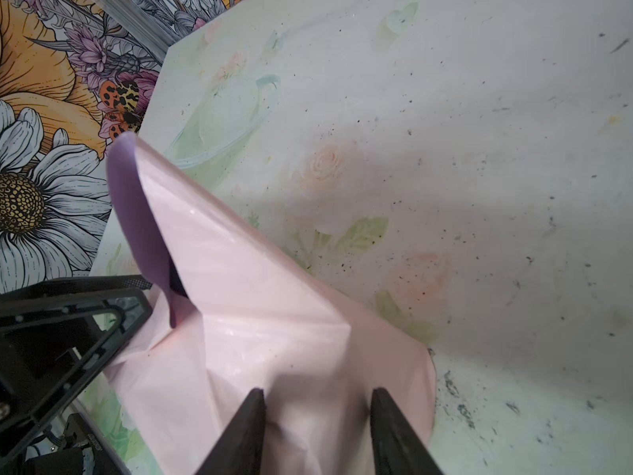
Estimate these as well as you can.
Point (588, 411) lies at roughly 13.6 cm from the camera.
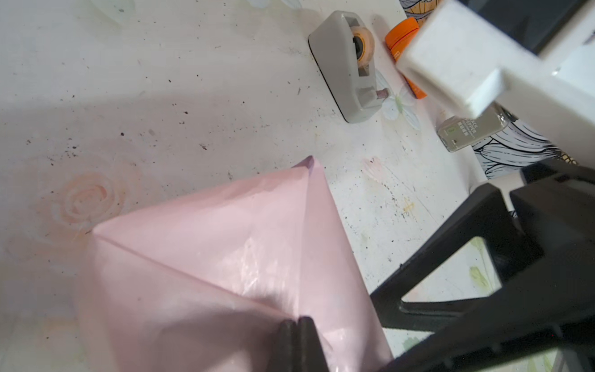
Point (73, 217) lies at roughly 18.8 cm from the camera.
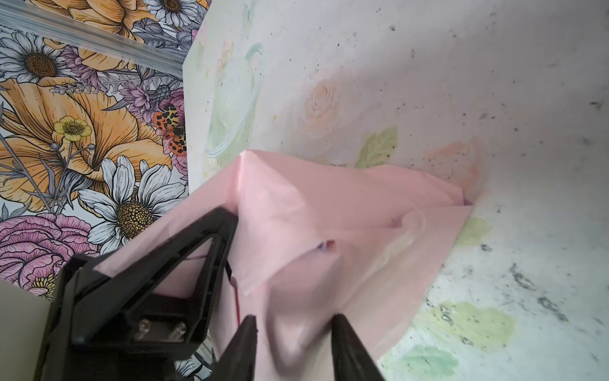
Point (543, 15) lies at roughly 13.4 cm from the camera.
